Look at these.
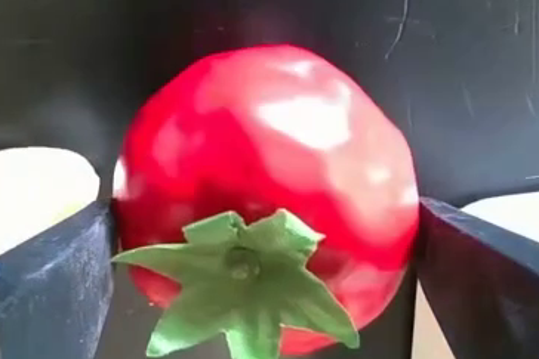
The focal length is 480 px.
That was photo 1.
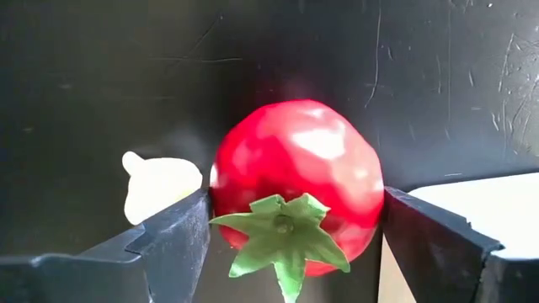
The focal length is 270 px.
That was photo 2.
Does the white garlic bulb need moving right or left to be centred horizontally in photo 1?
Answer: right
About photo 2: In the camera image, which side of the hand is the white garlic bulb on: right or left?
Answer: left
